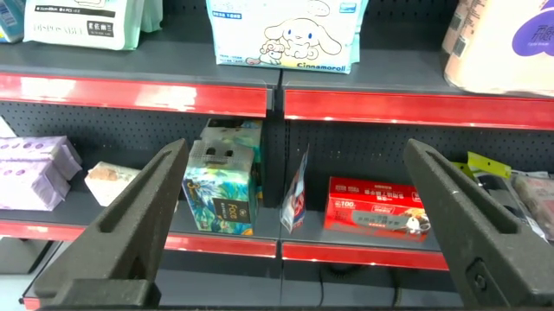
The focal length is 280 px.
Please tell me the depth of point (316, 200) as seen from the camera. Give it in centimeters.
The depth is 75.5 centimeters.

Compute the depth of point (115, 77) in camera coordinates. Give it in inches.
That's 15.6 inches.

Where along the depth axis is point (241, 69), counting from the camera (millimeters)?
It's roughly 422 millimeters from the lens.

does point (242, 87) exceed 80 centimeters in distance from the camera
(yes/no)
no

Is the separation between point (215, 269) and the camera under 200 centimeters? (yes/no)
yes

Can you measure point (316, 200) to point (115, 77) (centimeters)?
Close to 53.8 centimeters.

